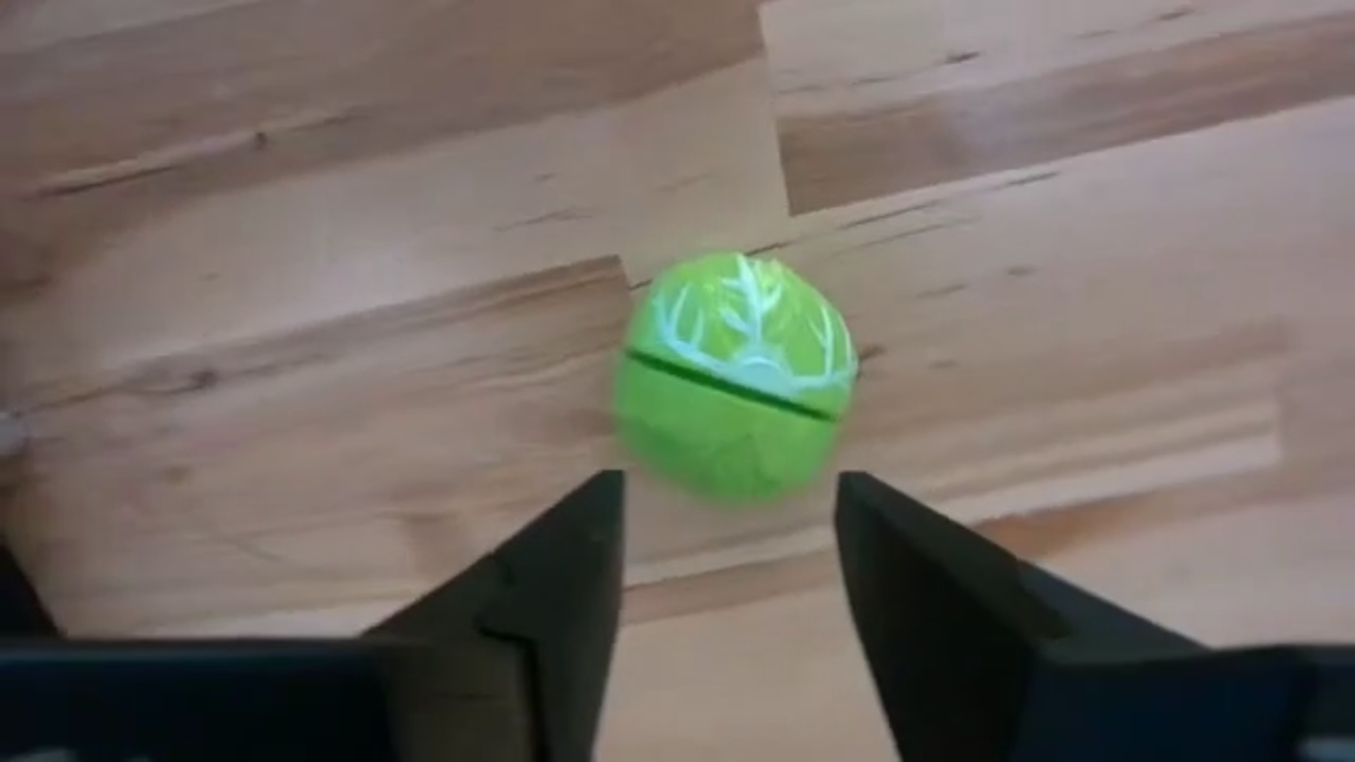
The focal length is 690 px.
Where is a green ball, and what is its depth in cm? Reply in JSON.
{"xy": [737, 379], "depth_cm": 12.9}
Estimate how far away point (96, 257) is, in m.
0.16
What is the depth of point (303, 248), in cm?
15.8
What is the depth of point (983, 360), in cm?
17.1
